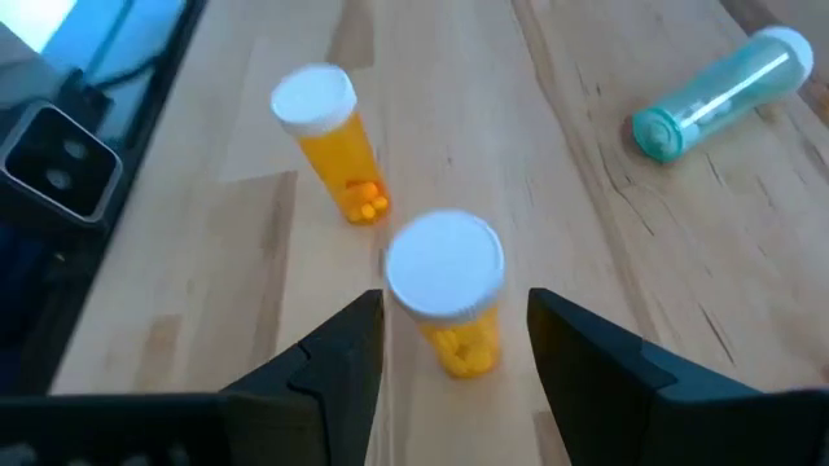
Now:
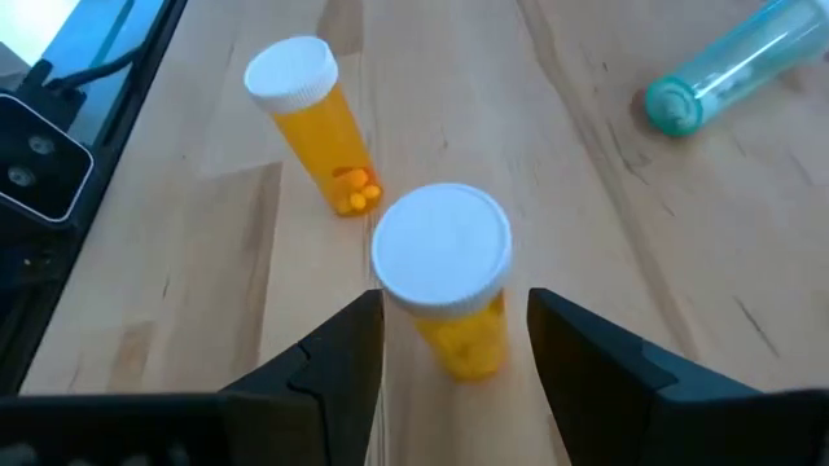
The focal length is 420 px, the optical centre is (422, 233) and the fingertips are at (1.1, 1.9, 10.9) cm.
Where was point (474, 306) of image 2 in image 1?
[470, 316]
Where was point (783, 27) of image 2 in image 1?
[759, 65]
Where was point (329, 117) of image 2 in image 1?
[346, 139]
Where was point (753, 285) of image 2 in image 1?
[718, 300]
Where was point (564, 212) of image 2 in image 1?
[555, 227]
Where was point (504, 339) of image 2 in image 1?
[497, 343]
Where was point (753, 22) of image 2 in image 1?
[734, 58]
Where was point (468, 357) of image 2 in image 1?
[465, 357]
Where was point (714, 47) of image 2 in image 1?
[698, 80]
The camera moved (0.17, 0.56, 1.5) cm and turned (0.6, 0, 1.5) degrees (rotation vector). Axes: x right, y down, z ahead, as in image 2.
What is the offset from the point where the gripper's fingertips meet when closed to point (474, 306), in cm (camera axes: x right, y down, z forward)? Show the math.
Match in image 1: (470, 316)
Lens distortion: small
Without the rotation = (470, 316) rotated by (-0.6, 0, -1.5) degrees = (472, 319)
Disparity in y = 319 - 306 = 13 px
Pixels from centre = 319 - 233 = 86 px
Depth = (focal length * move down - pixels from centre * move ahead) / disparity = (420 * 0.56 - 86 * 1.5) / 13 = (235.2 - 129) / 13 = 106.2 / 13 = 8.2 cm
Right of the camera = (x - centre x) * depth / focal length = (474 - 422) * 8.2 / 420 = 1.0 cm
Down from the camera = (y - centre y) * depth / focal length = (306 - 233) * 8.2 / 420 = 1.4 cm
Offset = (right, down, depth) - fingertips = (1.0, 1.4, 8.2) - (1.1, 1.9, 10.9) = (-0.1, -0.5, -2.7) cm
If I closed now, would that point be between the fingertips? maybe
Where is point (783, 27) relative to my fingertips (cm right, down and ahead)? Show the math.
Match in image 1: (759, 65)
Lens distortion: small
Without the rotation = (759, 65) rotated by (-0.6, 0, -1.5) degrees = (753, 61)
Disparity in y = 61 - 27 = 34 px
Pixels from centre = 61 - 233 = -172 px
Depth = (focal length * move down - pixels from centre * move ahead) / disparity = (420 * 0.56 - (-172) * 1.5) / 34 = (235.2 - (-258)) / 34 = 493.2 / 34 = 14.5 cm
Right of the camera: about 12.6 cm
Down from the camera: about -7.2 cm
Offset = (right, down, depth) - fingertips = (12.6, -7.2, 14.5) - (1.1, 1.9, 10.9) = (11.5, -9.1, 3.6) cm
If I closed now, would that point be between the fingertips? no
